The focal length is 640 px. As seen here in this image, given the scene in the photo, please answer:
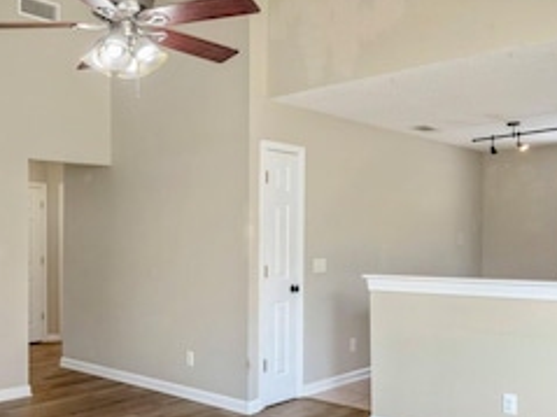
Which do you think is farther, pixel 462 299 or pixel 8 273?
pixel 8 273

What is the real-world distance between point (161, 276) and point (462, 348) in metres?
2.57

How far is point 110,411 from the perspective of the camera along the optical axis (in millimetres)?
4861

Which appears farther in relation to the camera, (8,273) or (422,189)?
(422,189)

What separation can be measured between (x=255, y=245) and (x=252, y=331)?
670mm

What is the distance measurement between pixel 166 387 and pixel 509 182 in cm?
515

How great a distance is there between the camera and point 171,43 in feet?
10.2

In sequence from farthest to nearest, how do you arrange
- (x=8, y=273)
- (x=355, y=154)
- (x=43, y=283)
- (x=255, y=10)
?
(x=43, y=283) → (x=355, y=154) → (x=8, y=273) → (x=255, y=10)

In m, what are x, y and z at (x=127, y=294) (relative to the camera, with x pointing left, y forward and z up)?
(1.41, 5.78, -0.80)

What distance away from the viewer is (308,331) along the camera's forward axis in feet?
18.3

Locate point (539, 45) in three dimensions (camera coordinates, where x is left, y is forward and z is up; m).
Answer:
(-1.50, 3.95, 0.93)

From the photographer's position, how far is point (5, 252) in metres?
5.08

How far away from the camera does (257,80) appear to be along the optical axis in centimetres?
507

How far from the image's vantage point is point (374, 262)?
6.36m

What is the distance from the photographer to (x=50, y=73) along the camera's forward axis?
537cm

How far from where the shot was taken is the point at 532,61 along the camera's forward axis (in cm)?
433

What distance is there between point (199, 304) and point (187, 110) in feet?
5.26

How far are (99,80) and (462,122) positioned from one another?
343cm

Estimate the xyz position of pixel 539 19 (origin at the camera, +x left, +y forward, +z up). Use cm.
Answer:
(-147, 389, 106)

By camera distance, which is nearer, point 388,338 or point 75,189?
point 388,338

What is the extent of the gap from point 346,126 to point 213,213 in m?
1.64

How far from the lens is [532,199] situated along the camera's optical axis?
8.14 m

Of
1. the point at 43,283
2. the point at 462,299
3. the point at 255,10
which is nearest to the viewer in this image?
the point at 255,10
